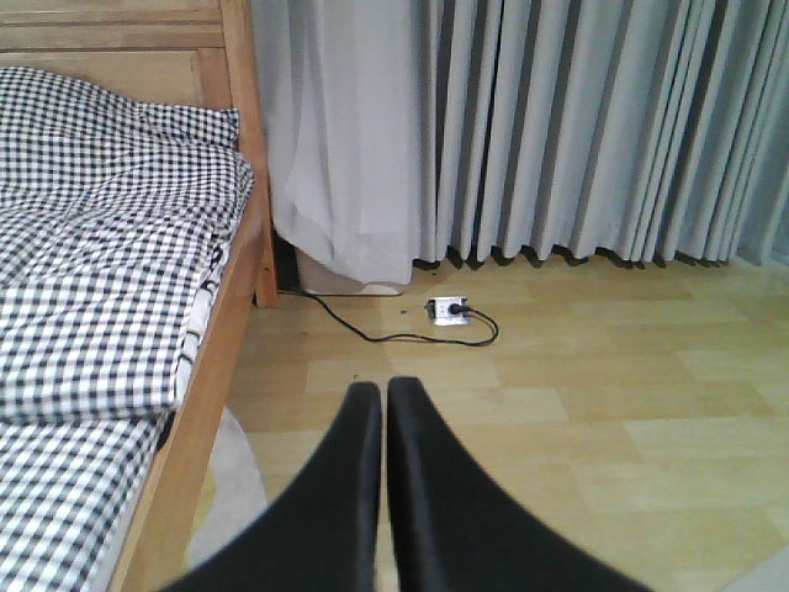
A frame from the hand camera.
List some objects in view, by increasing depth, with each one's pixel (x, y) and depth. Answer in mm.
1. checkered blanket: [65, 489]; 661 mm
2. checkered blanket: [115, 211]; 1123 mm
3. wooden bed: [186, 52]; 1478 mm
4. gray curtain: [400, 132]; 1670 mm
5. white power strip: [438, 308]; 1799 mm

